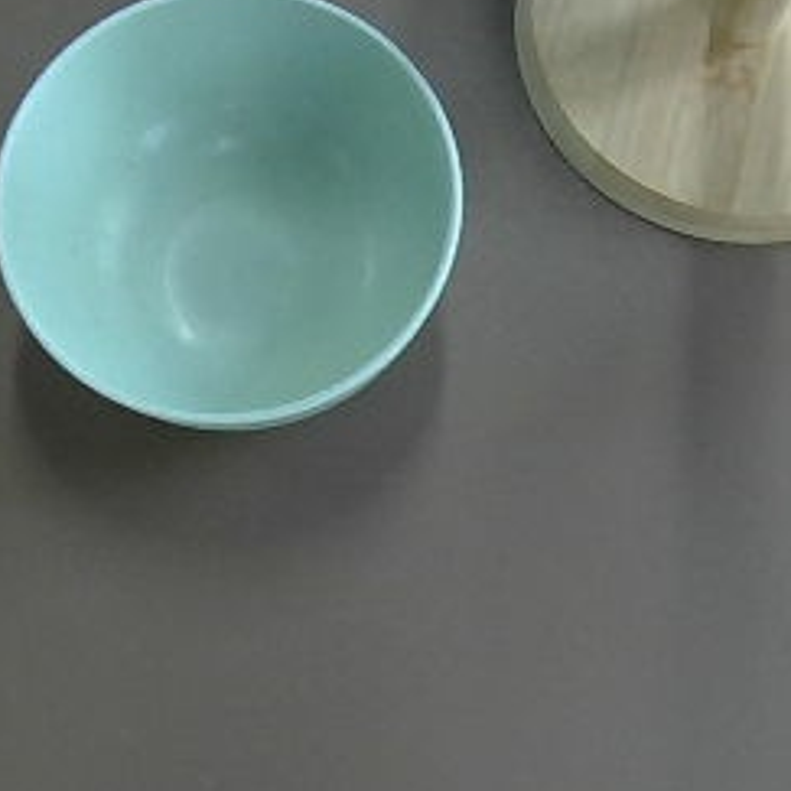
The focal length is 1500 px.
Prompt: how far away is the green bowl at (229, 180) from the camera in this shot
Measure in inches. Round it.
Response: ~19 inches

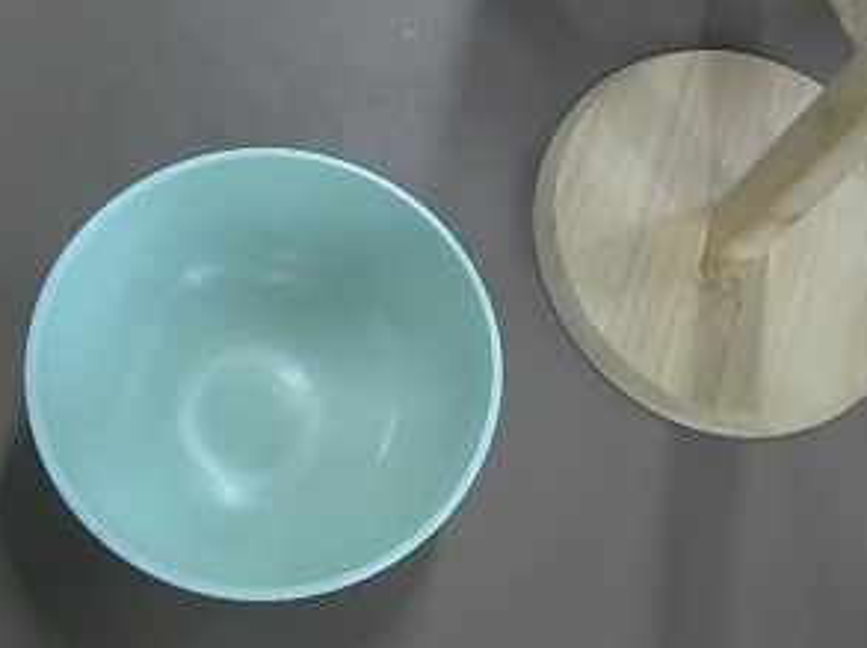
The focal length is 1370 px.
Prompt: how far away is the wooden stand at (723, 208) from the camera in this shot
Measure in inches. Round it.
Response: ~19 inches

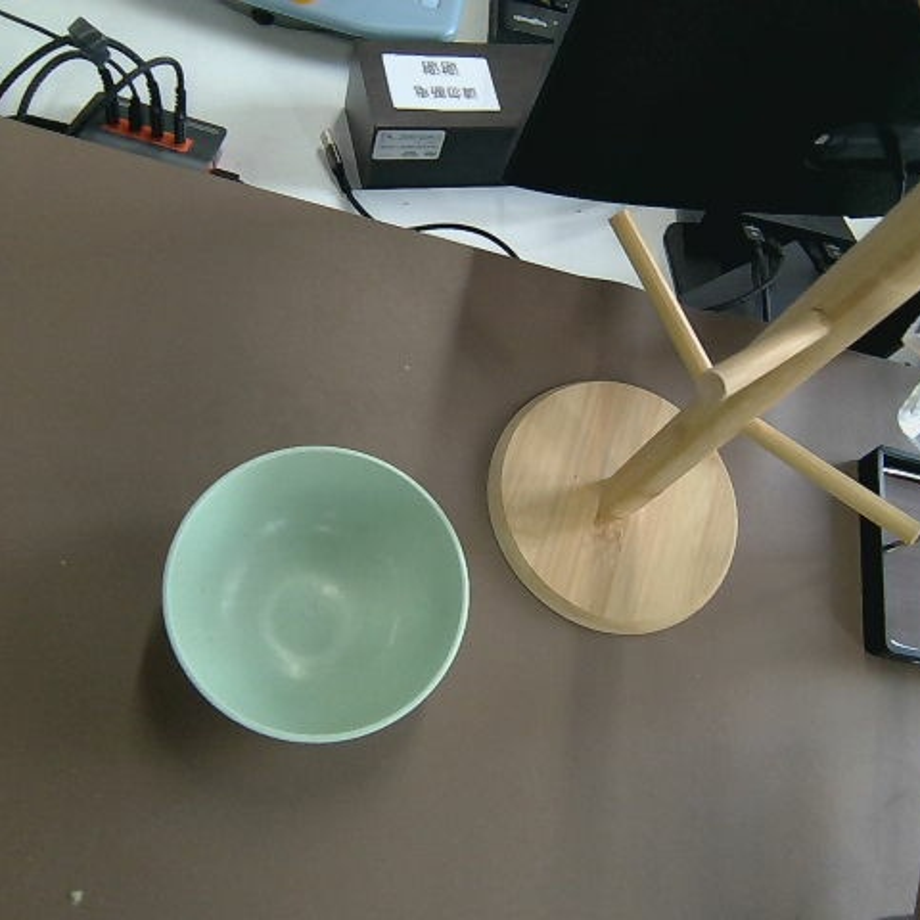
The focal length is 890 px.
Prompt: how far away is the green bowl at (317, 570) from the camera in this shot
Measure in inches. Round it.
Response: ~17 inches

